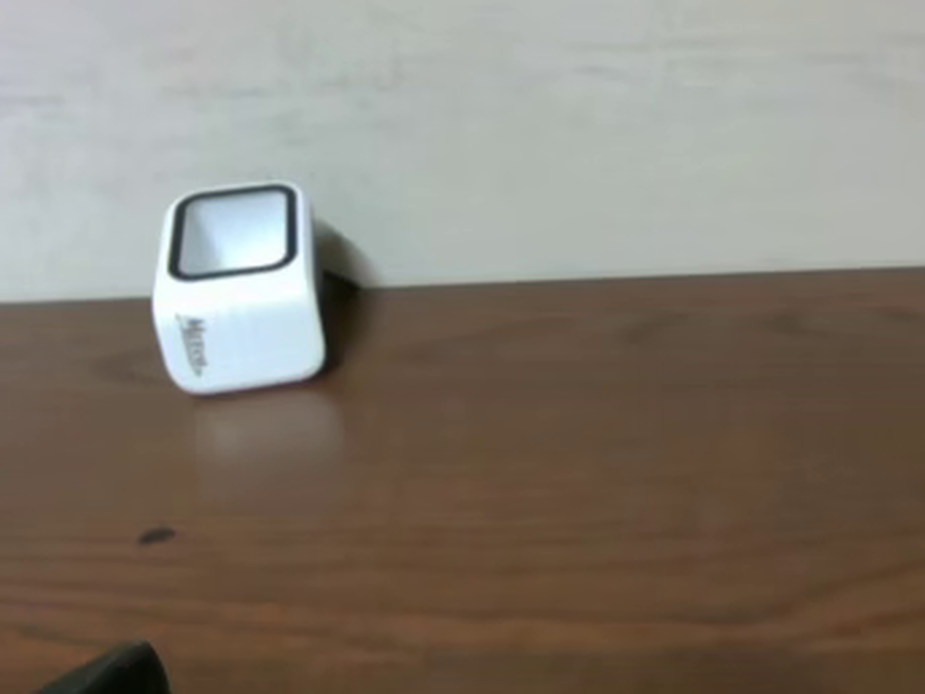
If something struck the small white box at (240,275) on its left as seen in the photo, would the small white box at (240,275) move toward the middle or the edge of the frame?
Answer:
the middle
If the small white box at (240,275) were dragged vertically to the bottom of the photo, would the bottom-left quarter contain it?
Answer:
yes
